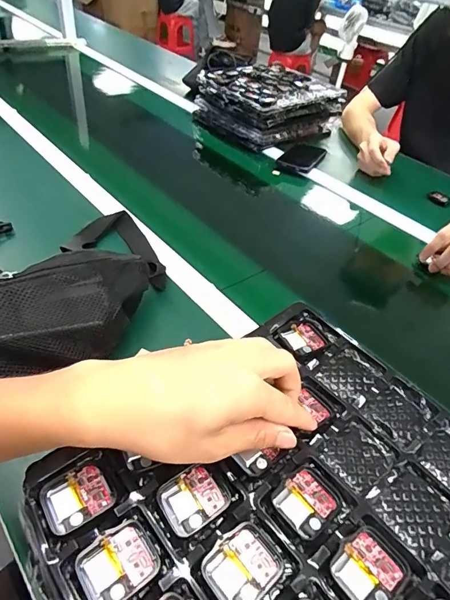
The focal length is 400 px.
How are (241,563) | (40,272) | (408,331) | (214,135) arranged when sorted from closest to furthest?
(241,563) → (40,272) → (408,331) → (214,135)

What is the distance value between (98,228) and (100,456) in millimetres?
454

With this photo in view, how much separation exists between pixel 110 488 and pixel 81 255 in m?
0.270

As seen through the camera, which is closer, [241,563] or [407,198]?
[241,563]

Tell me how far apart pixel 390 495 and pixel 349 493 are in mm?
31

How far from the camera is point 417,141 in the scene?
1122mm

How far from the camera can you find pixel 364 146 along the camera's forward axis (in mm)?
885

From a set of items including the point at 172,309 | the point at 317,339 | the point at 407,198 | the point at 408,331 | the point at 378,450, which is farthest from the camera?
the point at 407,198

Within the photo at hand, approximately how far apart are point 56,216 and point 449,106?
1019 millimetres

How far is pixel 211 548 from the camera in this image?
0.245 meters

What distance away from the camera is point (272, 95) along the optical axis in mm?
942

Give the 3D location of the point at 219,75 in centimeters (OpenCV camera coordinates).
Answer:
(-1.5, -55.6, 100.0)

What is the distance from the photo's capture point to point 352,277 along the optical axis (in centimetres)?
136.2

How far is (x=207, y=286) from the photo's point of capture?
1.982 ft

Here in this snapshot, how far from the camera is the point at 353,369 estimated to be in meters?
0.365

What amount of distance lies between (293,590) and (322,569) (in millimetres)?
21

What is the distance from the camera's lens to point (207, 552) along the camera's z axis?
0.799 feet

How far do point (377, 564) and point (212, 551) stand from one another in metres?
0.101

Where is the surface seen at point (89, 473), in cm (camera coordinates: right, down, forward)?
(-9.2, 11.8, 27.4)

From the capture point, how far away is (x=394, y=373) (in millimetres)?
354

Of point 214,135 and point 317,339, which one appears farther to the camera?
point 214,135

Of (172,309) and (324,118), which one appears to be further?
(324,118)

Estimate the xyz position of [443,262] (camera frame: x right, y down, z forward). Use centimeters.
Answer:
(34.8, -6.0, 64.3)
